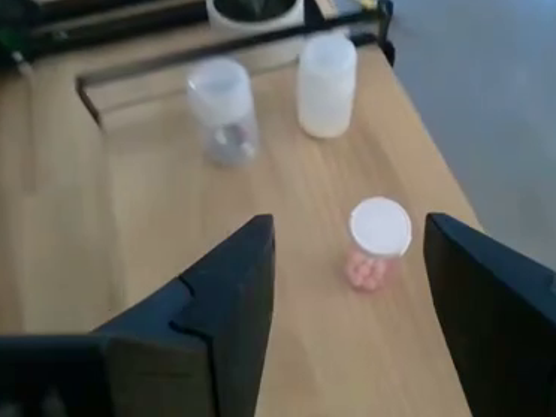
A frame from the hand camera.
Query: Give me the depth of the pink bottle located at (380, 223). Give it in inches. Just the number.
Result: 8.2
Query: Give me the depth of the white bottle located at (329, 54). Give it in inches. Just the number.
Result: 10.4
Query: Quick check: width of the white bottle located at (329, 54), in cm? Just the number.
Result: 3.2
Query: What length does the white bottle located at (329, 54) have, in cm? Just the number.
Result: 6.4
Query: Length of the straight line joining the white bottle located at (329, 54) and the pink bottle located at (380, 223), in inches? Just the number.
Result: 4.0
